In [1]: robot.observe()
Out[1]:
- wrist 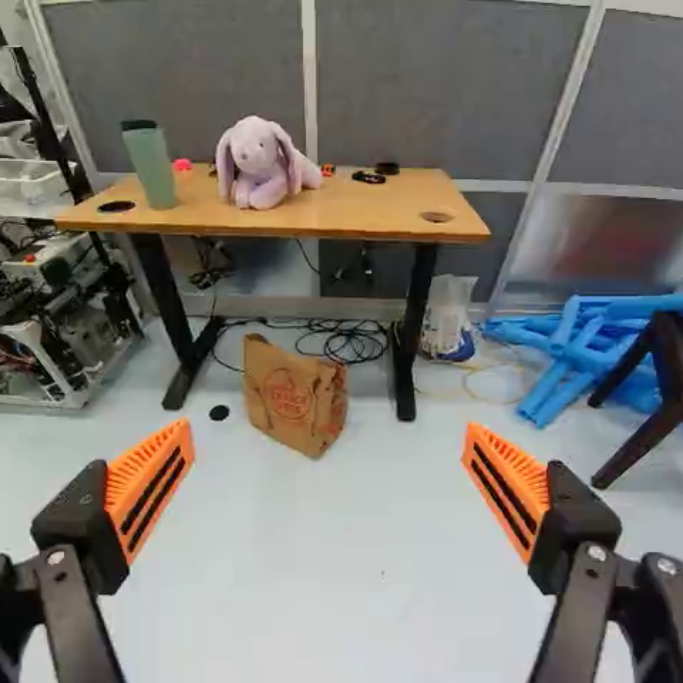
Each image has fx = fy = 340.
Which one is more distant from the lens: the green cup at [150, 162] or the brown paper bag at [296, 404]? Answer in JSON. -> {"estimate": "brown paper bag"}
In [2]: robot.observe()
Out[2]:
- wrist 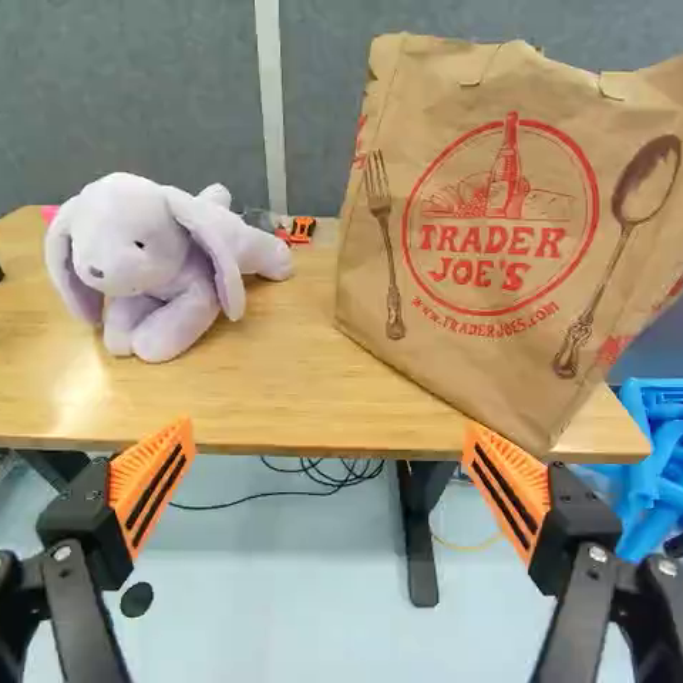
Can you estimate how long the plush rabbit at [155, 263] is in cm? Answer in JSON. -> {"estimate_cm": 26.8}
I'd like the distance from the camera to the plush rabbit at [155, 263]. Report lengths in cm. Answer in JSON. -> {"estimate_cm": 35.2}
